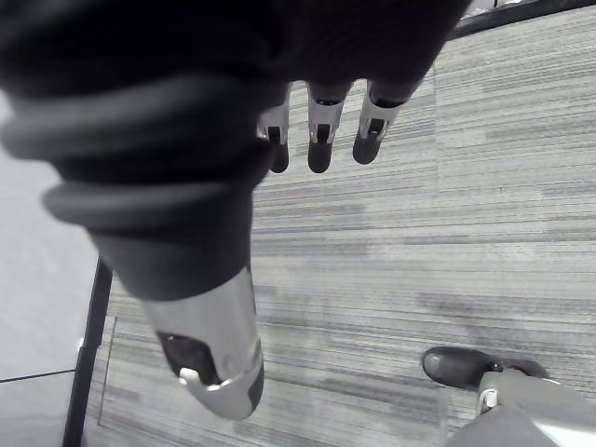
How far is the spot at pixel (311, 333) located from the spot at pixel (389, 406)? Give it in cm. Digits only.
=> 20.6
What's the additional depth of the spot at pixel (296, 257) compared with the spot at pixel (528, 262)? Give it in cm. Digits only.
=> 18.7
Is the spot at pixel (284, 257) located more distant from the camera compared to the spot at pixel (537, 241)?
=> yep
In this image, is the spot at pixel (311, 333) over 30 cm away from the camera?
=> yep
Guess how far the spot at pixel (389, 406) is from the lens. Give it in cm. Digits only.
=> 55.3
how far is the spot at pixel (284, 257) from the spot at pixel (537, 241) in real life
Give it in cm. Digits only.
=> 52.3
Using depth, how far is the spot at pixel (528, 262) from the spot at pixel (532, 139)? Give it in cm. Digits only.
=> 25.5
